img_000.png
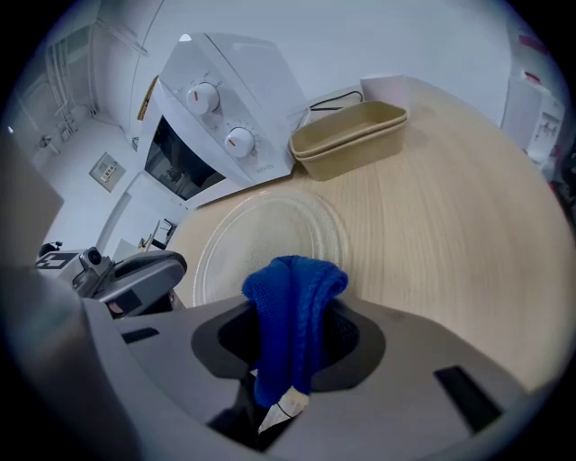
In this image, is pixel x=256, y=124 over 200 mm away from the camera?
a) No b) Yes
a)
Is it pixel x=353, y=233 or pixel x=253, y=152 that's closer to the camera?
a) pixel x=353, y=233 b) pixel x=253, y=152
a)
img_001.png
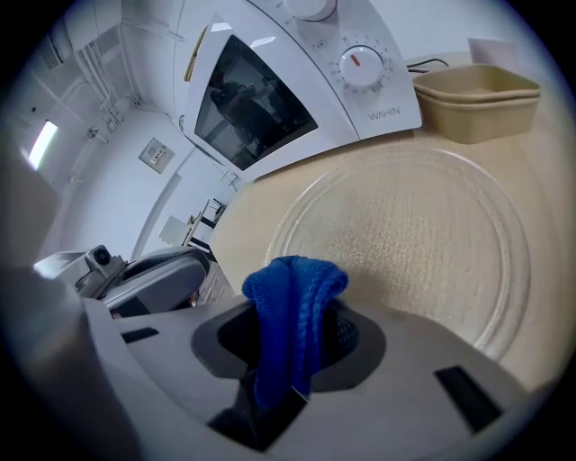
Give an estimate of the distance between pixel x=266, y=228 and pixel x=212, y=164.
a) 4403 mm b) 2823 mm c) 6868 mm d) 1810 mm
b)
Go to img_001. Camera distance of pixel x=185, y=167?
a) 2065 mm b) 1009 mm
a)
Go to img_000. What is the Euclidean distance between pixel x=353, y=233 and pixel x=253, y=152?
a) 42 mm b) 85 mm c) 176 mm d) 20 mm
c)
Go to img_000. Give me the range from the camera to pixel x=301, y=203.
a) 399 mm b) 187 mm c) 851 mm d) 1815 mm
b)
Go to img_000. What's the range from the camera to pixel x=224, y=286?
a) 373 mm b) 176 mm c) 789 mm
b)
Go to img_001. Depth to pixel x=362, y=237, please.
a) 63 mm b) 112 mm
b)
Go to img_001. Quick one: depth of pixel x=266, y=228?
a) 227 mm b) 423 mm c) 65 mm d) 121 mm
a)
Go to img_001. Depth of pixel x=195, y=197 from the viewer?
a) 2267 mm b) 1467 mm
a)
